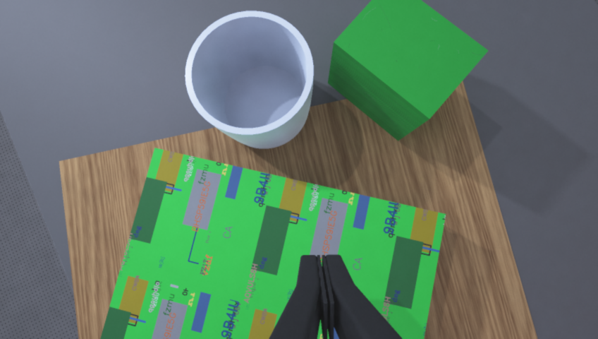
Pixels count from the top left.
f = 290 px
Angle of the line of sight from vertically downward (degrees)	7°
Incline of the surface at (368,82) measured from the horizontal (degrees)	90°
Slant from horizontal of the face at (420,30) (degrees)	0°
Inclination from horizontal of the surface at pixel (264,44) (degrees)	87°
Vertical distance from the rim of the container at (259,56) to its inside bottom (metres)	0.063 meters
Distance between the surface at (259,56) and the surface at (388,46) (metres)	0.106 meters
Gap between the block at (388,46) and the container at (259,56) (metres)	0.016 meters
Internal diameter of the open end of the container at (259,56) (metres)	0.075 meters
